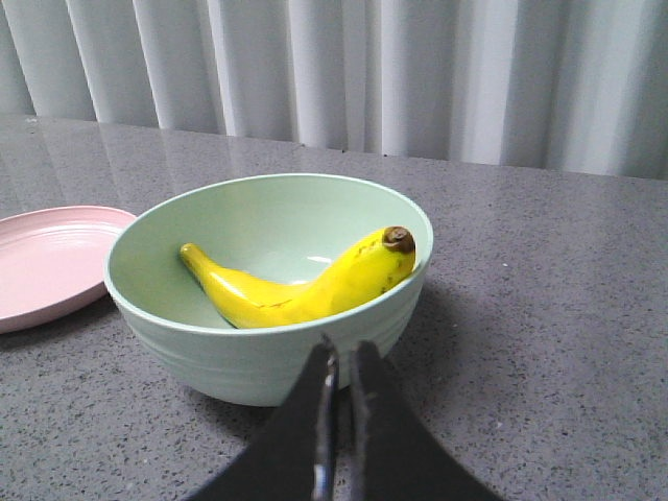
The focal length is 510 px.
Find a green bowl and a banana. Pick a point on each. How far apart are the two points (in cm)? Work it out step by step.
Green bowl: at (277, 227), depth ≈ 40.8 cm
Banana: at (379, 261), depth ≈ 27.1 cm
Difference in the image plane ≈ 7.4 cm
Depth difference = 40.8 − 27.1 = 13.7 cm
Total distance = √(difference in the image plane² + depth difference²) = √(7.4² + 13.7²) = 15.6 cm
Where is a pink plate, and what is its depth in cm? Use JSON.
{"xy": [54, 249], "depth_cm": 50.5}
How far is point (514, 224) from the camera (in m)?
0.524
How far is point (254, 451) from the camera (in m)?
0.073
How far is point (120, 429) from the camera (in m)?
0.308
